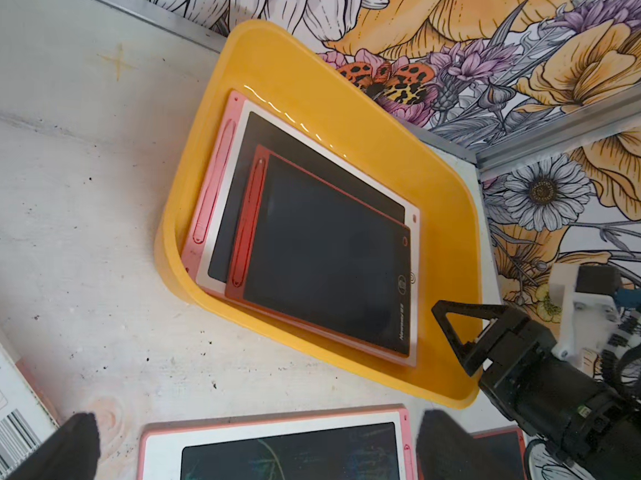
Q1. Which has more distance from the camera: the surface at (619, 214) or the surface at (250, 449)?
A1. surface at (619, 214)

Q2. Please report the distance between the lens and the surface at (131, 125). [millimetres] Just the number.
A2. 282

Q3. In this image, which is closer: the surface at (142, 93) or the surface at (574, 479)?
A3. surface at (142, 93)

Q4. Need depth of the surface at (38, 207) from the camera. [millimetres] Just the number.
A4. 230

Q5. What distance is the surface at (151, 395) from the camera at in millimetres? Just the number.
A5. 258

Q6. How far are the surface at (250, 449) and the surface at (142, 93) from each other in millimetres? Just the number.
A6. 290

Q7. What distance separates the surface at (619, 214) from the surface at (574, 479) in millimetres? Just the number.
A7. 365

